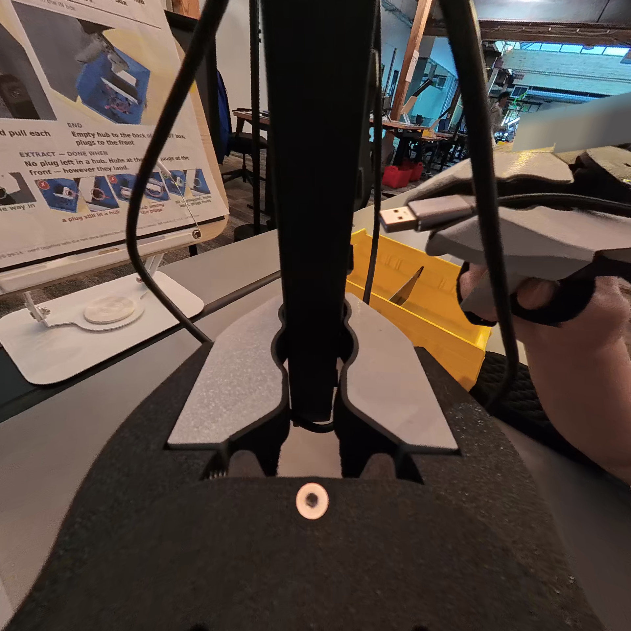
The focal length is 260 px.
Operator: Distance of the spot at column 574, row 190 from the lens?
Robot: 5.4 inches
Operator: Of the spot at column 248, row 273 and the spot at column 250, row 404, which is a longer way from the camera?
Robot: the spot at column 248, row 273
Operator: distance from camera to the tabletop at column 85, row 454?
Robot: 10.1 inches
Operator: Find the distance between the grey plug at column 423, row 214 and the camera.
Robot: 4.1 inches
Operator: So how far away from us is the instruction sheet at column 102, row 136 in this picture?
Robot: 10.5 inches
Operator: Distance of the spot at column 600, row 39 from camera < 400 inches? Reply YES or NO.
Robot: YES
Operator: In terms of distance to the camera, which is greater: the spot at column 355, row 368 or the spot at column 73, row 48?
Robot: the spot at column 73, row 48
